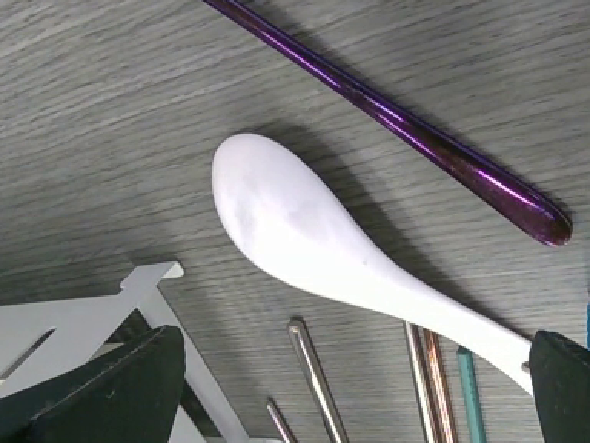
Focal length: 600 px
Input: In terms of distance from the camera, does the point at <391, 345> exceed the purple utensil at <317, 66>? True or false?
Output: true
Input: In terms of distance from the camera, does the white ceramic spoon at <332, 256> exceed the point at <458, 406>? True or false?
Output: false
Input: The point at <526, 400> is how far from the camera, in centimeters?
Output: 19.6
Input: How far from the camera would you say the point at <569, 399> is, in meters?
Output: 0.113
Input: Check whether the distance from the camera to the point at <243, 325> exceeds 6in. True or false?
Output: true
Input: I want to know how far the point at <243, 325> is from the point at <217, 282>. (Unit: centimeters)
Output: 2.1
